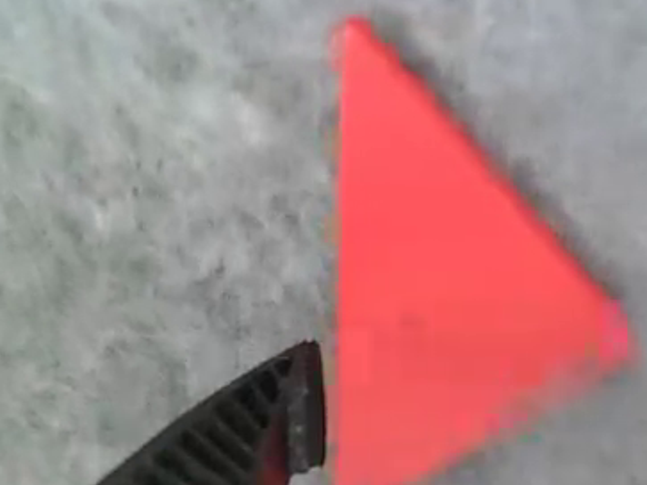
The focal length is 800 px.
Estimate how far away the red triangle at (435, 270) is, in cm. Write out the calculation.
True size ≈ 4.2 cm
Endpoints: (339, 268), (586, 275)
Apparent size = √((586 − 339)² + (275 − 268)²) = 247 px
Distance = focal length × true size ÷ apparent size = 800 × 4.2 ÷ 247 = 13.6 cm
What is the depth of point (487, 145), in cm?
13.0
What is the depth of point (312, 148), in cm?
13.3
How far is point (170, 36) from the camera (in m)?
0.128
